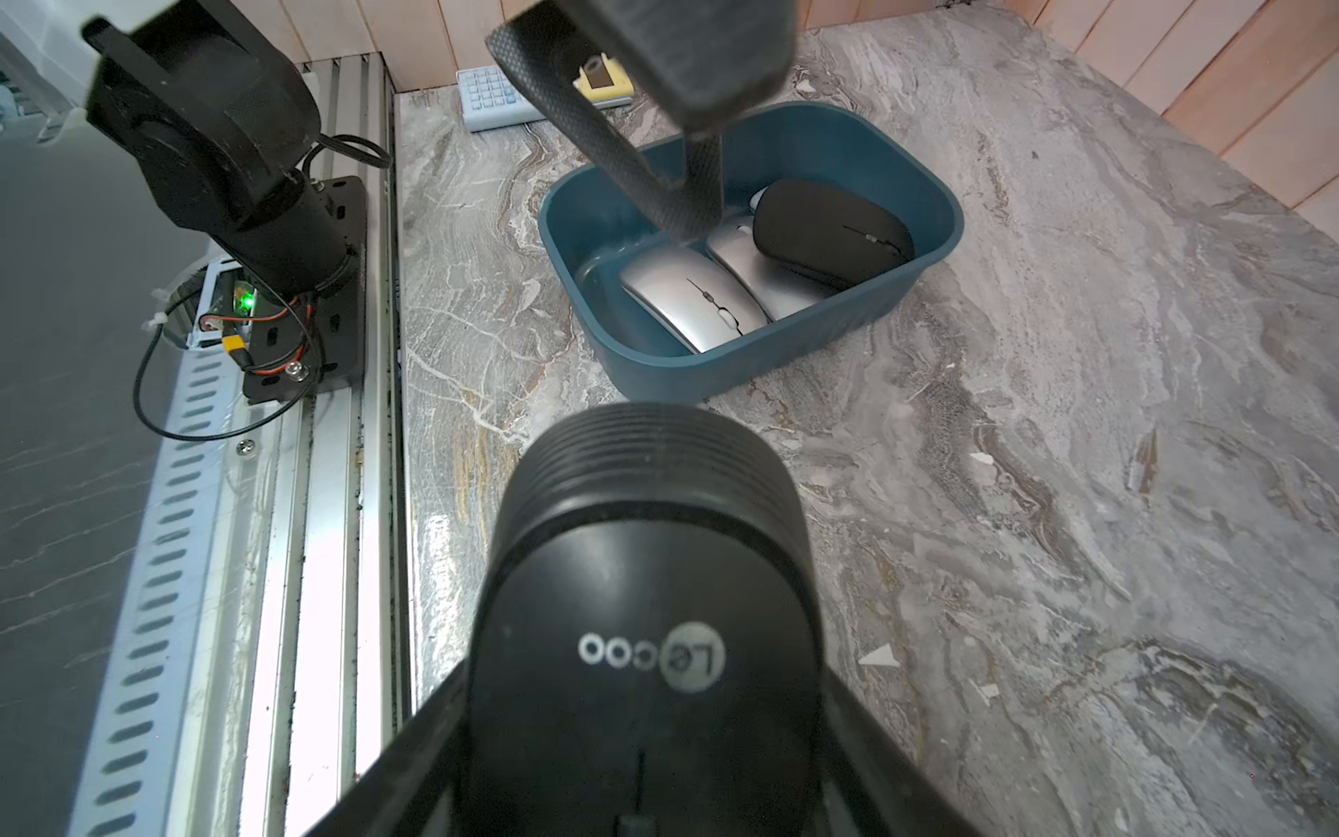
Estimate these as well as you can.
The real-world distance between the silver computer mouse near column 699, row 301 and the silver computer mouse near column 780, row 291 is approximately 6 cm.
